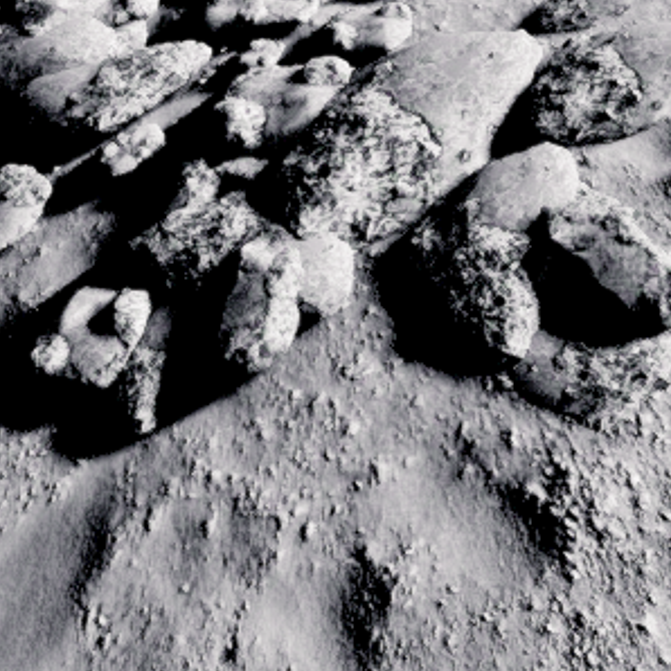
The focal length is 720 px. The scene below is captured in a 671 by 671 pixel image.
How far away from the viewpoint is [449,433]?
4.52 metres

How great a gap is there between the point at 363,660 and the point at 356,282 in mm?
2592

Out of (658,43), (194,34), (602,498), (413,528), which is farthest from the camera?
(194,34)

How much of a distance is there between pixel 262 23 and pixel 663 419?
611 cm

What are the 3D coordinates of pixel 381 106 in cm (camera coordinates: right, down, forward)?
(41, -198, 605)

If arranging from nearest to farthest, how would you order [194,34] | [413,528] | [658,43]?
[413,528]
[658,43]
[194,34]

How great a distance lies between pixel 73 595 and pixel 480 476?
2611 mm

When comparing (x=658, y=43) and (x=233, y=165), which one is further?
(x=233, y=165)

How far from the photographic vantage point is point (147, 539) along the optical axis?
5022 mm

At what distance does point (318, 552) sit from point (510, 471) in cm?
121

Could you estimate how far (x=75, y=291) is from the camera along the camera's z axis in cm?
669

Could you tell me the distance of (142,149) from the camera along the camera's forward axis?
281 inches

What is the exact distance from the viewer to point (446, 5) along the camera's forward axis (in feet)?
24.5

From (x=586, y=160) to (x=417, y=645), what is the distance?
371 centimetres

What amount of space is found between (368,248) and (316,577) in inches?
97.0

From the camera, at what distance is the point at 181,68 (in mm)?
7708

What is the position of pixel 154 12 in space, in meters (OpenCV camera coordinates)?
(-2.12, -3.90, 8.74)

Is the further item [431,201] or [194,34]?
[194,34]

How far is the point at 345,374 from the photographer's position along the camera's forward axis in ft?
16.8

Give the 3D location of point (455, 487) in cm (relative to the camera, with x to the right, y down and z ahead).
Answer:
(74, 88, 431)

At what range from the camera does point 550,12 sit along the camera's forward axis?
6.63 meters

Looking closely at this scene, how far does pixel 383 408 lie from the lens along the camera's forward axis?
190 inches

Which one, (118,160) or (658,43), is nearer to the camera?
(658,43)
